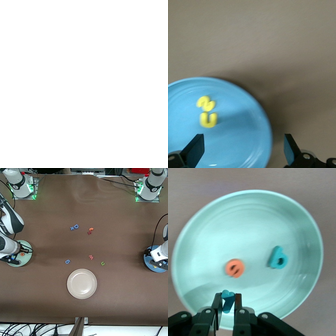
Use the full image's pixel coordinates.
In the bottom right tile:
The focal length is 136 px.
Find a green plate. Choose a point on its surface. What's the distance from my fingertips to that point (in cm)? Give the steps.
Where the fingertips would meet: pixel (229, 302), depth ≈ 16.4 cm
Green plate: pixel (209, 235), depth ≈ 17.4 cm
Ahead = object depth − fingertip depth = 17.4 − 16.4 = 1.0 cm
Right of the fingertips ≈ -2.7 cm
Down from the fingertips ≈ -8.2 cm
Distance = √(ahead² + right² + down²) = √(1.0² + (-2.7)² + (-8.2)²) = 8.7 cm
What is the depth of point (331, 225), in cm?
20.1
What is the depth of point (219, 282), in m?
0.200
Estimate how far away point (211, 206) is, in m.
0.146
